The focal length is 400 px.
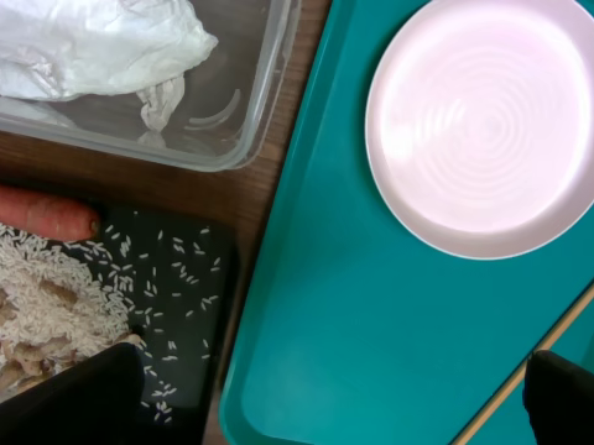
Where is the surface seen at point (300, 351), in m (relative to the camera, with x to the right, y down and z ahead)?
(0.003, 0.100, 0.312)

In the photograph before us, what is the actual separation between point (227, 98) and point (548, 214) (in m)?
0.250

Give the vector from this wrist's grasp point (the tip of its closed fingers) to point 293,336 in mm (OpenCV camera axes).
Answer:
(-10, 54, 214)

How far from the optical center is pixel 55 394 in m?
0.072

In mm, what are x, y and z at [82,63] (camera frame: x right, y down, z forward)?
(-119, -89, 235)

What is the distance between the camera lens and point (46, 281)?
11.40 inches

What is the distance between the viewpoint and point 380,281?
11.87 inches

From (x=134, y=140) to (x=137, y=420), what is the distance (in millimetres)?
213

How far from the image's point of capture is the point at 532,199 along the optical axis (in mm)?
287

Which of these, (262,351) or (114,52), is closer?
(114,52)

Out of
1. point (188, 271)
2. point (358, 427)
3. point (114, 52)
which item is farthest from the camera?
point (358, 427)

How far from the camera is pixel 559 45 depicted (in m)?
0.264

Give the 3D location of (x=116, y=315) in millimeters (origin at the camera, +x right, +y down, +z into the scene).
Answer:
(-128, 67, 299)

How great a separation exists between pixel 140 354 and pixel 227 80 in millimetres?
206

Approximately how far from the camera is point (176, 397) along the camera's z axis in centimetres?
31.4

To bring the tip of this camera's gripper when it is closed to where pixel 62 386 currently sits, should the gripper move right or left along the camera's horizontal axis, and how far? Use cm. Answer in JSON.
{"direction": "left", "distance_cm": 4.9}

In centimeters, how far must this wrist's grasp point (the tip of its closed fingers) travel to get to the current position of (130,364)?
4.6

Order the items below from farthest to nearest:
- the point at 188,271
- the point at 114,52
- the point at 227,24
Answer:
1. the point at 188,271
2. the point at 227,24
3. the point at 114,52

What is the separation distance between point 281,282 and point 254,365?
2.77 inches

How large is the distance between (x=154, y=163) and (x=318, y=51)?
13.3cm

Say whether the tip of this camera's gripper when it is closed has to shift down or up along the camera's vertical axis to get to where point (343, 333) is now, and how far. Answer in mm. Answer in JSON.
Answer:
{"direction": "down", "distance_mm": 52}

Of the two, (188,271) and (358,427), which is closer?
(188,271)

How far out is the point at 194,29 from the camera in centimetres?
23.9

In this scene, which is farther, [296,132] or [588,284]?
[588,284]

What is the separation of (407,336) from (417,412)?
0.231 feet

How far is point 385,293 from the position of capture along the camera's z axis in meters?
0.304

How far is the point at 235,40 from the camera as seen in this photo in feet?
0.863
